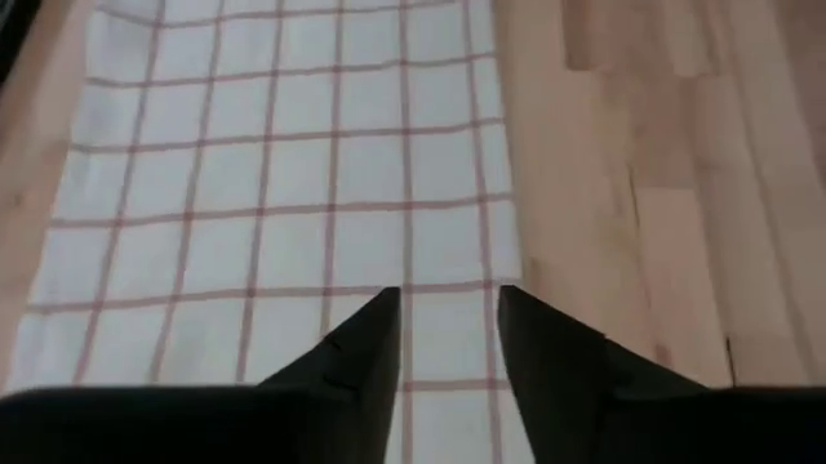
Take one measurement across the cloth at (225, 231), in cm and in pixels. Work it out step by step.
True span ≈ 36.9 cm
Edges: (48, 231), (515, 231)
Span in the image = 515 - 48 = 467 px
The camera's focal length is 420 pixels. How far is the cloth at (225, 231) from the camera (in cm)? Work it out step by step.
Distance = focal length · true span / span in the image = 420 · 36.9 / 467 = 33.2 cm
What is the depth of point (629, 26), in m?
0.373
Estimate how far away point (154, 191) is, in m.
0.338
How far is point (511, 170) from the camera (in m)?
0.330
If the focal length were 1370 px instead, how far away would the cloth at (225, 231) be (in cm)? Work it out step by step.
Distance = focal length · true span / span in the image = 1370 · 36.9 / 467 = 108.3 cm
